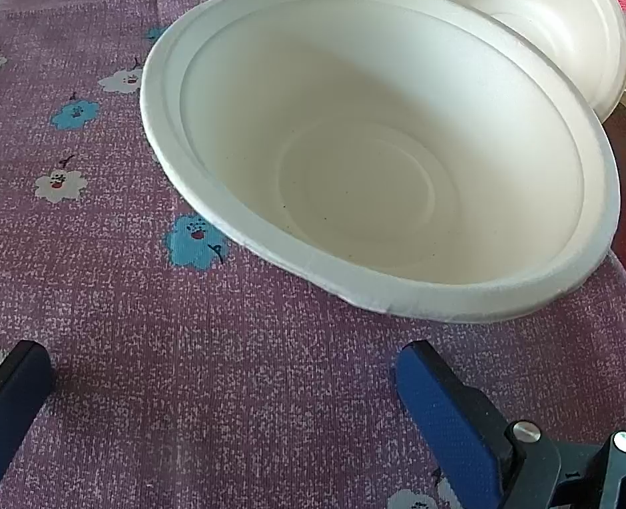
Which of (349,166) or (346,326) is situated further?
(349,166)

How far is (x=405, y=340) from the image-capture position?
12.8 cm

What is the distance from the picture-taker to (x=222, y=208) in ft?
0.257

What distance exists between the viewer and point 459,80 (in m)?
0.160

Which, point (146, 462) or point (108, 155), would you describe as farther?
point (108, 155)

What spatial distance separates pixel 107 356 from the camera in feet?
0.349

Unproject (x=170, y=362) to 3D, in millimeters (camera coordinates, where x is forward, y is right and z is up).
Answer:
(110, -40, -32)

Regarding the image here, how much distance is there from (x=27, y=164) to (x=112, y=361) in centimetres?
9.5

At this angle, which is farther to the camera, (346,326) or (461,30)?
(461,30)

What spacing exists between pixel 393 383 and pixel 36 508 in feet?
0.359

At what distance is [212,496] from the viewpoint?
0.093 meters

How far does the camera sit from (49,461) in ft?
0.280

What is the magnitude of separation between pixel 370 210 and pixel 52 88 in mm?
164

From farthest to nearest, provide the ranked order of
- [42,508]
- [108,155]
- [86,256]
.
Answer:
[108,155]
[86,256]
[42,508]

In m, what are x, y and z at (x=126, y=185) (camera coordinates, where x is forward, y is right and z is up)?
(0.140, -0.069, 0.026)

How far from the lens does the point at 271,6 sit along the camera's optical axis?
0.448 ft

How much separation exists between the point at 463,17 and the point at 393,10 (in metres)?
0.031

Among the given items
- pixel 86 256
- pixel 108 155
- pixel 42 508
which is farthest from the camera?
pixel 108 155

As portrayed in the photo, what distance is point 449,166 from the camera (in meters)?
0.166

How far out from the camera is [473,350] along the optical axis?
12.9 cm

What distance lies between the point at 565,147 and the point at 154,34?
216mm

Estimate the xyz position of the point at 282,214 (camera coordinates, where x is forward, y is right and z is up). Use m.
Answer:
(0.144, -0.011, 0.014)

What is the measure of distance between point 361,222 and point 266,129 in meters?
0.050
